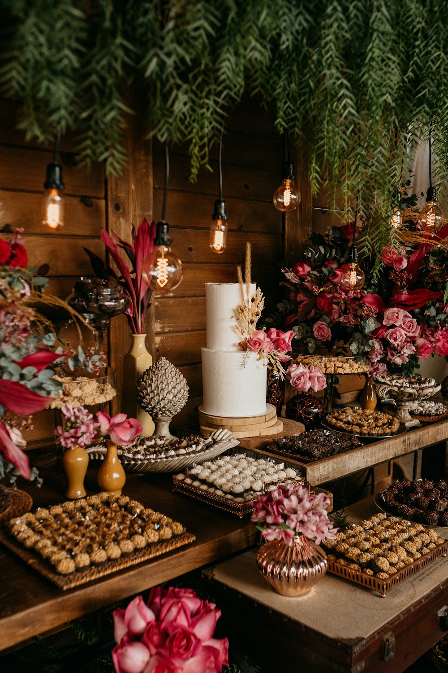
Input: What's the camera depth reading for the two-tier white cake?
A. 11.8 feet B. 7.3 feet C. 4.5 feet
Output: B.
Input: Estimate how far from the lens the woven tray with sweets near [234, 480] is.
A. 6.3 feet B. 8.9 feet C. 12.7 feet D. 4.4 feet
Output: A.
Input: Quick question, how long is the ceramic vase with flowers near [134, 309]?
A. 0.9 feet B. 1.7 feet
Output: B.
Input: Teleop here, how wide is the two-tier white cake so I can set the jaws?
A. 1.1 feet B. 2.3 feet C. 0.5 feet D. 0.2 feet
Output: C.
